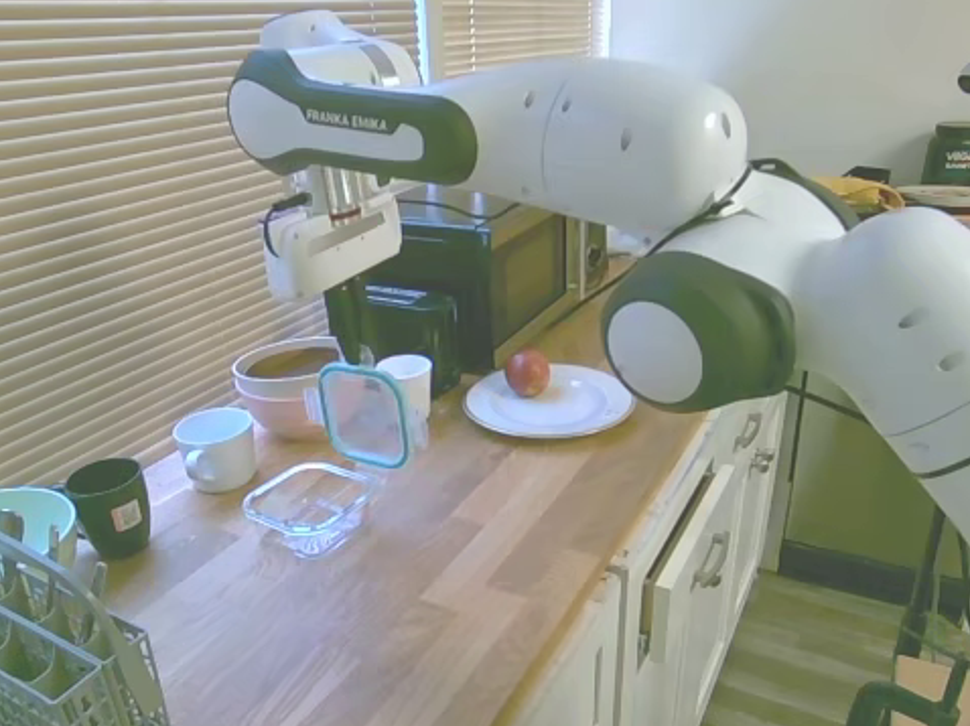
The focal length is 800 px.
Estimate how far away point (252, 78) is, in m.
0.640
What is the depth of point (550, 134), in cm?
53.7
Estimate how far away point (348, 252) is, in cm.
84.3
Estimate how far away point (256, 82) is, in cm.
63.9
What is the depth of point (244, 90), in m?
0.647
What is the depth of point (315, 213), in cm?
79.7
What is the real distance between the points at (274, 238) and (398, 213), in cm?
18.5
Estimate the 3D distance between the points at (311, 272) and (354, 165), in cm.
19.5
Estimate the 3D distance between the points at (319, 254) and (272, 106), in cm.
18.9
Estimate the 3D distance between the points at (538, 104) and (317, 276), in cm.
33.5
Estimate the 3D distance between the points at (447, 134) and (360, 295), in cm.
34.2
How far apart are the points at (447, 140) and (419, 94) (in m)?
0.044
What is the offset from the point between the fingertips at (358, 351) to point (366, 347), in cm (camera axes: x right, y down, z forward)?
1.0, -0.4, -0.6
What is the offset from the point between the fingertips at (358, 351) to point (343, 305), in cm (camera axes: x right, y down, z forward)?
-1.0, -4.6, -4.6
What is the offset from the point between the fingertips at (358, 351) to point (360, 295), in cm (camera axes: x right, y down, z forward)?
0.5, -6.0, -2.8
